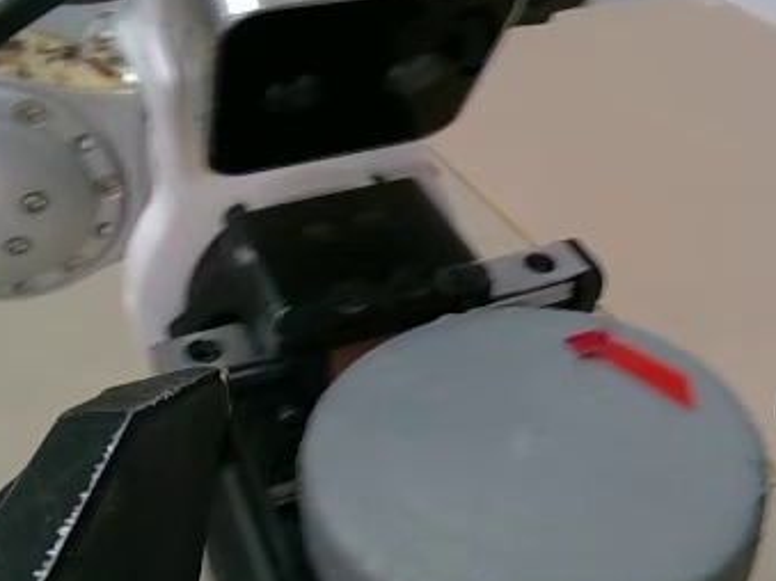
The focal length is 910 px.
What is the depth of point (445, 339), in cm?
11.6
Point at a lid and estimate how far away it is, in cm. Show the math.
Position in the image: (532, 520)
Opposite edges: (303, 497), (761, 497)
Span in the image = 761 − 303 = 458 px
Real span ≈ 4.8 cm
Distance from the camera = focal length × real span / span in the image = 910 × 4.8 / 458 = 9.5 cm
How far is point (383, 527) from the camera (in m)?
0.09
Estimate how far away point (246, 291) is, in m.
0.14
